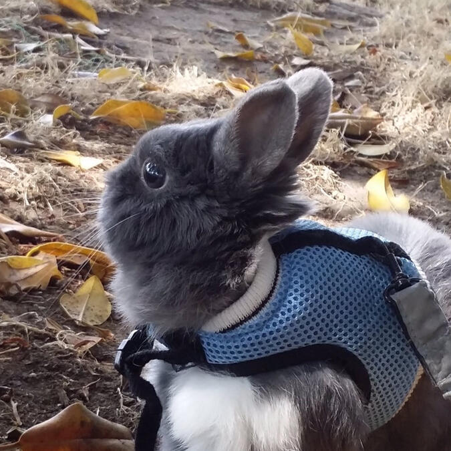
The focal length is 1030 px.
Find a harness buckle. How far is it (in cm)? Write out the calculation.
Pixel: (129, 347)
Edge pixels: (115, 368), (144, 327)
Apparent size = sqrt((144 - 115)^2 + (368 - 327)^2) = 50 px
Real size: about 2.9 cm
Depth = focal length * real size / apparent size = 1030 * 2.9 / 50 = 59.7 cm
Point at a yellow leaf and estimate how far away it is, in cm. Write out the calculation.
Pixel: (73, 250)
Edge pixels: (35, 246), (113, 267)
Apparent size = sqrt((113 - 35)^2 + (267 - 246)^2) = 81 px
Real size: about 5.7 cm
Depth = focal length * real size / apparent size = 1030 * 5.7 / 81 = 72.5 cm
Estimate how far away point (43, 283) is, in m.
0.701
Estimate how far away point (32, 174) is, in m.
0.807
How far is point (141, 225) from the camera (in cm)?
54.5
